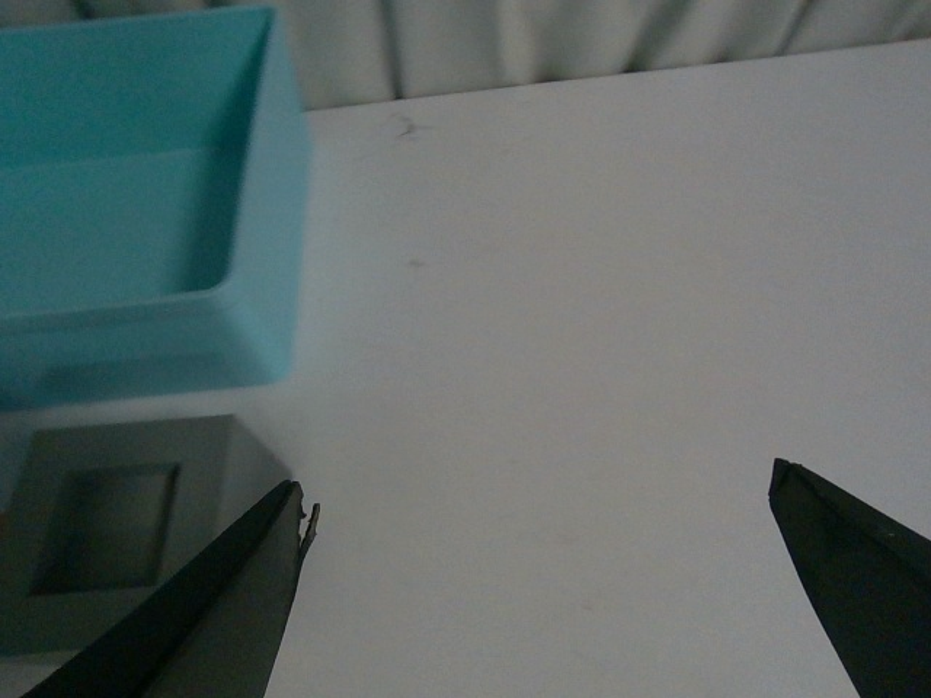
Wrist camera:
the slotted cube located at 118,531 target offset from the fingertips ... Left by 15.7 centimeters; down by 11.8 centimeters; forward by 9.8 centimeters
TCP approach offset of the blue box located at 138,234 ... 33.7 centimeters
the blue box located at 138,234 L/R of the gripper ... Left
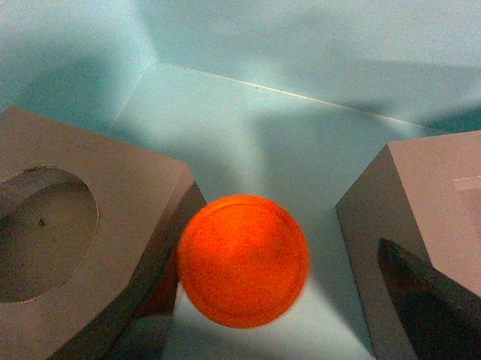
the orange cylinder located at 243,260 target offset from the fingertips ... Left by 0.7 centimeters; down by 0.5 centimeters; forward by 0.0 centimeters
